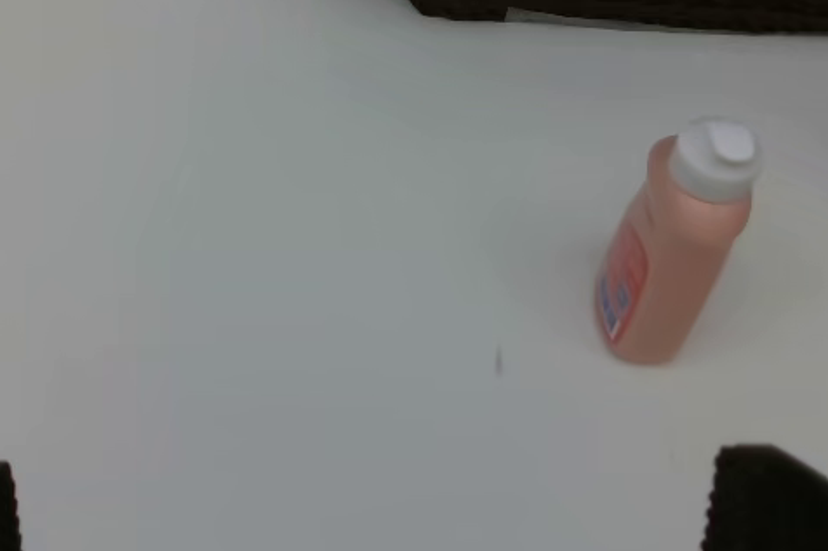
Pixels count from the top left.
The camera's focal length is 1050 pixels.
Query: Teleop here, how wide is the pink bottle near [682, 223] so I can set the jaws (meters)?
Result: 0.04
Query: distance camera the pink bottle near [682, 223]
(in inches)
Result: 13
